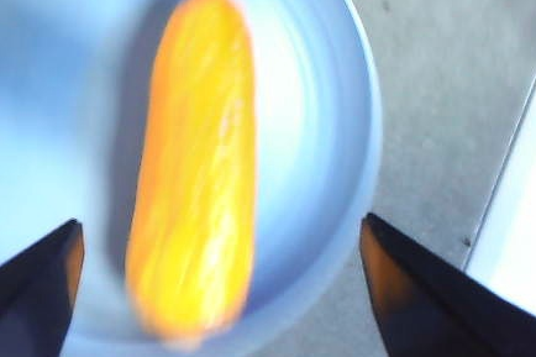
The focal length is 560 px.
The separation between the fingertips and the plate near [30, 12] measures 6.6 inches.
